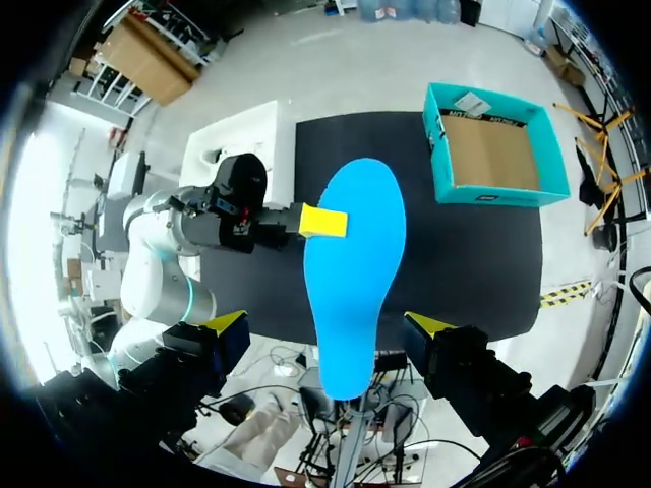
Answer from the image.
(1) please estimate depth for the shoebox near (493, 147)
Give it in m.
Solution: 0.462 m
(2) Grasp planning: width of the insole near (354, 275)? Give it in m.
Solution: 0.079 m
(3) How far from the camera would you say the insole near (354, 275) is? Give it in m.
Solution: 0.183 m
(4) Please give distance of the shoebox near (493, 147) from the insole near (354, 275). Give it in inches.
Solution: 25.1 in
